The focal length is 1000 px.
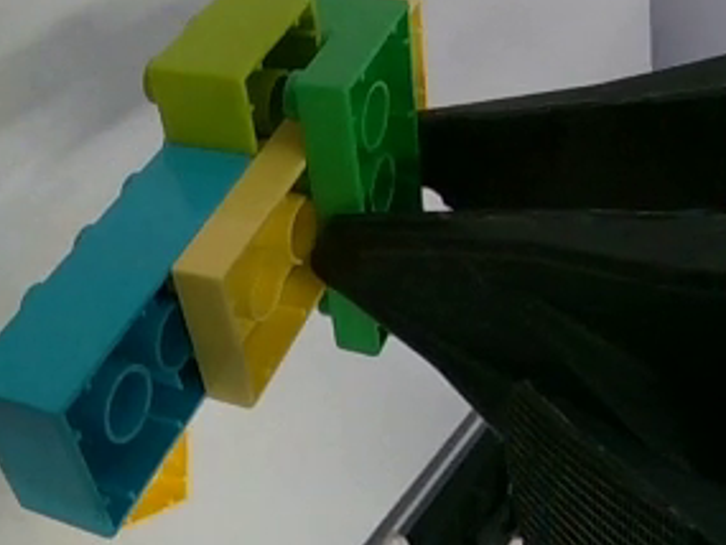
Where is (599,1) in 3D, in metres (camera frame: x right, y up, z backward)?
(0.124, 0.143, -0.541)

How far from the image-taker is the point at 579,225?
156 mm

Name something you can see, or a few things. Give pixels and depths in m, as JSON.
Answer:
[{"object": "cyan brick", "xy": [100, 373], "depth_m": 0.144}]

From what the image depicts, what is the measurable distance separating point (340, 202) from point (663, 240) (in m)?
0.06

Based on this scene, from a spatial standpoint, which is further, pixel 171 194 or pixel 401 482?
pixel 401 482

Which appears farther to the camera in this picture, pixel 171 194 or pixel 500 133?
pixel 500 133

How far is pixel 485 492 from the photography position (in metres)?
0.49

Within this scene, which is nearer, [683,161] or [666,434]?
[666,434]

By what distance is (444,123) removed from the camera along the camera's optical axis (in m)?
0.20

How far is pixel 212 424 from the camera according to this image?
1.055 feet

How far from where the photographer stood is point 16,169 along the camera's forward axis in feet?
0.79

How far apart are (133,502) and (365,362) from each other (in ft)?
0.81

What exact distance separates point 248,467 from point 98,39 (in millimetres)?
158

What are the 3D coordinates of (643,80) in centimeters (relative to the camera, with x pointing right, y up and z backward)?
(5.0, 3.4, -18.4)

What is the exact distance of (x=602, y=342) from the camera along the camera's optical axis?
0.16 m

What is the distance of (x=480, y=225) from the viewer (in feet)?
0.53

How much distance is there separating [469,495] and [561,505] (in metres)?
0.36

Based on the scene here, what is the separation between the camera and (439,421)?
1.520ft
